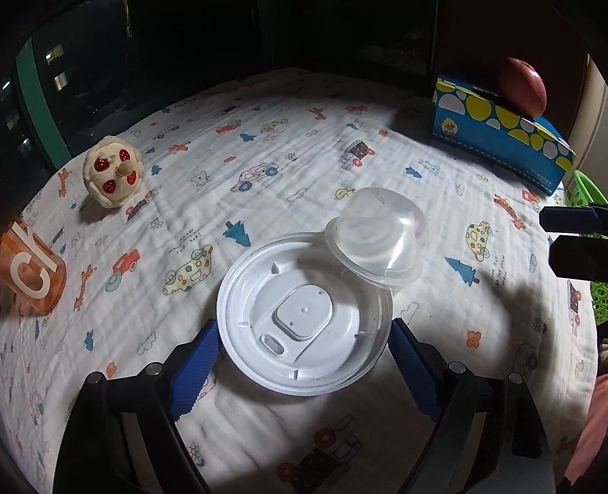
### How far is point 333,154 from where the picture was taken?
Approx. 230 millimetres

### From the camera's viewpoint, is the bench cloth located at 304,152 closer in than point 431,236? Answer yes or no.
No

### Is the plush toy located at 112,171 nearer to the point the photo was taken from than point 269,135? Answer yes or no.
Yes

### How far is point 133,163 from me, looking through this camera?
Approx. 201 millimetres

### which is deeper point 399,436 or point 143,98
Point 143,98

